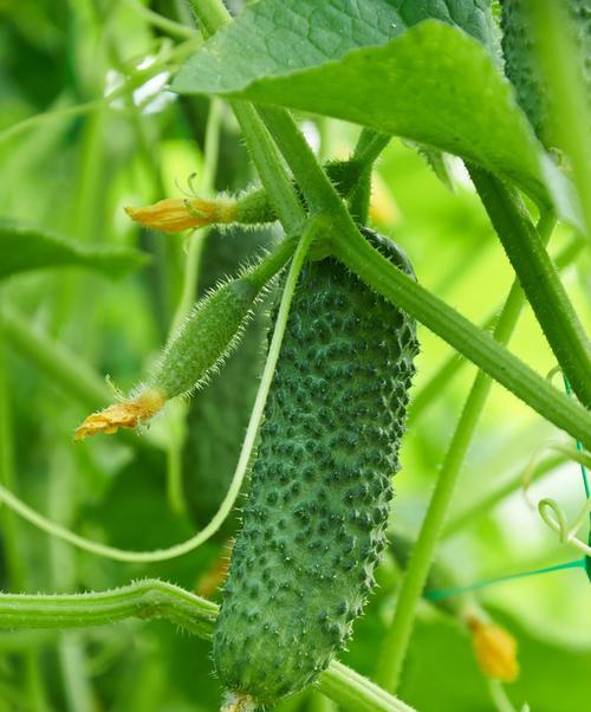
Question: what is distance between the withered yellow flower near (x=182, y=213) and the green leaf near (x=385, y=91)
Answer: about 8.0 cm

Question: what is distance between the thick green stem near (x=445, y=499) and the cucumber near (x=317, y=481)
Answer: about 11.1 cm

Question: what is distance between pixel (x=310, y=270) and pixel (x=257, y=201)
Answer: about 2.2 cm

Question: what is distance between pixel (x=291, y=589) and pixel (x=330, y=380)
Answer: about 5.1 cm

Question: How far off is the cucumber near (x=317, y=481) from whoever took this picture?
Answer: about 45.5 cm

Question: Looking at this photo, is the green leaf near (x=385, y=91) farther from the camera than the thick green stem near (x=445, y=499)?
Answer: no

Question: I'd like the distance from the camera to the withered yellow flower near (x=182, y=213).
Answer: about 47.5 cm

